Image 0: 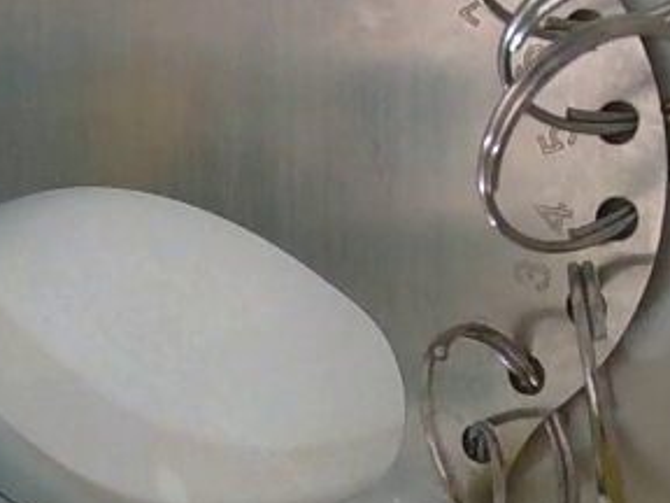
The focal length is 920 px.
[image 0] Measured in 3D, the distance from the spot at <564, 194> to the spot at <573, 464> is 27 mm.
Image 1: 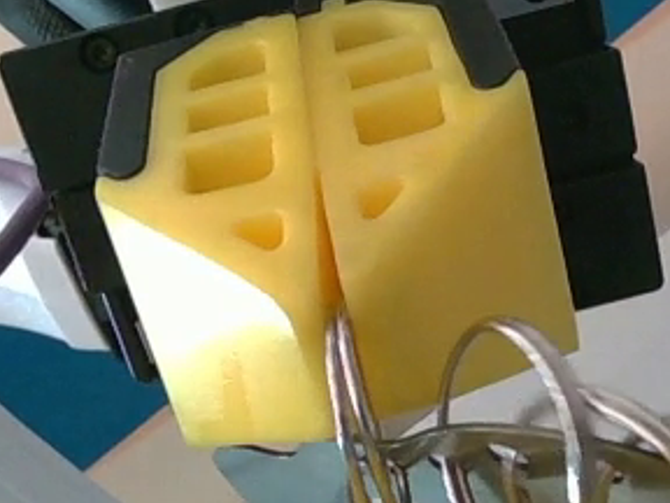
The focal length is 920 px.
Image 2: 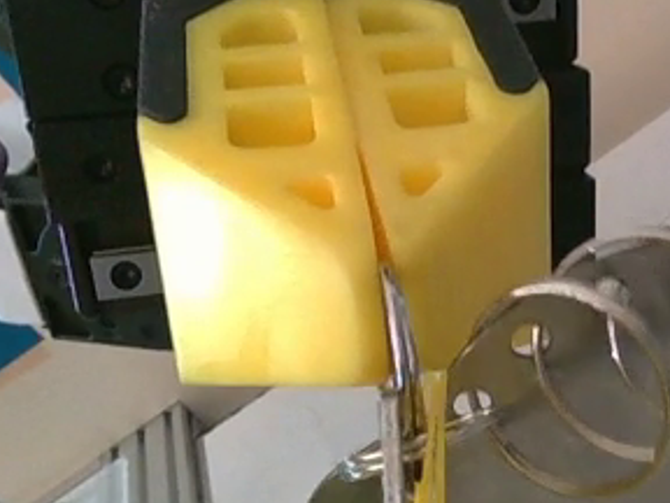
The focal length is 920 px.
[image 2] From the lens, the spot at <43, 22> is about 151 mm away.
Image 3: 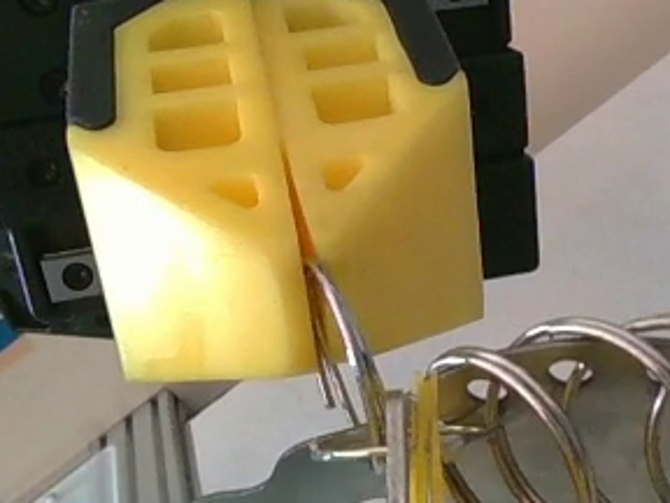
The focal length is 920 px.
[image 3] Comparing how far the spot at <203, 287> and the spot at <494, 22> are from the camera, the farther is the spot at <494, 22>.
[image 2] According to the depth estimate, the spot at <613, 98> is 810 mm from the camera.
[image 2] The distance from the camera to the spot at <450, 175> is 99 mm.
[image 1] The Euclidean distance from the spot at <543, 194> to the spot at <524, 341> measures 18 mm.
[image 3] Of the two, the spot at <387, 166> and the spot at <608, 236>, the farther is the spot at <608, 236>.
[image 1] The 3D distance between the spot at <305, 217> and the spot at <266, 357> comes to 14 mm.
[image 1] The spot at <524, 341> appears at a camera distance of 91 mm.
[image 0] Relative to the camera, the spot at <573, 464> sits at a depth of 90 mm.
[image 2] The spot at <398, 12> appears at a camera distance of 131 mm.
